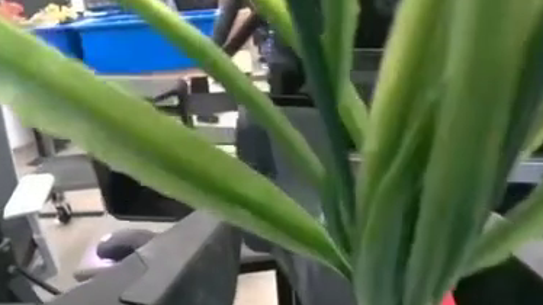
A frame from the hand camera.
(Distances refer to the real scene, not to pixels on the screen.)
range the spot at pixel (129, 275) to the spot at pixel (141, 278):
0.2 cm
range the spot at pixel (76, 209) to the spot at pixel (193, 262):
313.3 cm
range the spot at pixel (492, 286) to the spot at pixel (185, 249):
5.3 cm
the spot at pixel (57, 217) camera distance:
284.7 cm
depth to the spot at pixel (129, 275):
6.8 cm
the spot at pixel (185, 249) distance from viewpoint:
7.6 cm
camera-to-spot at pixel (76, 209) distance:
295.2 cm
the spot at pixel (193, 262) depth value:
7.2 cm
